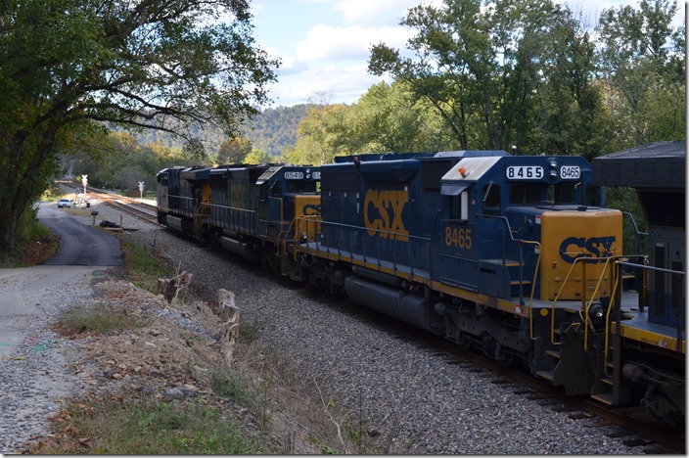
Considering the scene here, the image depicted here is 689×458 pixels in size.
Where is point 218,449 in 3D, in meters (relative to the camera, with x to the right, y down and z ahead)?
(-1.22, 2.15, 6.88)

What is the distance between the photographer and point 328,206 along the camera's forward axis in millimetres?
19516

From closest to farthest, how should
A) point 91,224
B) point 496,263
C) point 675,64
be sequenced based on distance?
1. point 496,263
2. point 675,64
3. point 91,224

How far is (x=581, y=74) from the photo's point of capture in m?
28.9

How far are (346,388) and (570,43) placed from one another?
22969 millimetres

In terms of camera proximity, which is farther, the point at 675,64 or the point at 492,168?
the point at 675,64

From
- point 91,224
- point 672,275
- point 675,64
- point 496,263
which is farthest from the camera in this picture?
point 91,224

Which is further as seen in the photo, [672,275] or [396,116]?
[396,116]

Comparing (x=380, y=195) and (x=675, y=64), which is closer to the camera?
(x=380, y=195)

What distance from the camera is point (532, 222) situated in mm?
11281

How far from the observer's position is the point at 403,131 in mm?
41188

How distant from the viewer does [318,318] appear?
16.6 metres

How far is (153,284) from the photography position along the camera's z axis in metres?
20.2

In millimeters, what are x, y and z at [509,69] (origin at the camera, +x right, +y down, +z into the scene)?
(8177, -7886, 35062)

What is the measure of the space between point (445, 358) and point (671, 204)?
18.1 feet

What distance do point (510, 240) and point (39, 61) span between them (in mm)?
15429

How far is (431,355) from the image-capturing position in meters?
13.0

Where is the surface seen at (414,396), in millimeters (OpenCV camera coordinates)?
(1055, 2531, 10664)

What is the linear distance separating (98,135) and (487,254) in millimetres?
25059

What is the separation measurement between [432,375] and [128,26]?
1693 centimetres

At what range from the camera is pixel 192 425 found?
742 cm

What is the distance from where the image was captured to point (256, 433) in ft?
25.9

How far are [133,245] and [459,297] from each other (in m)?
21.9
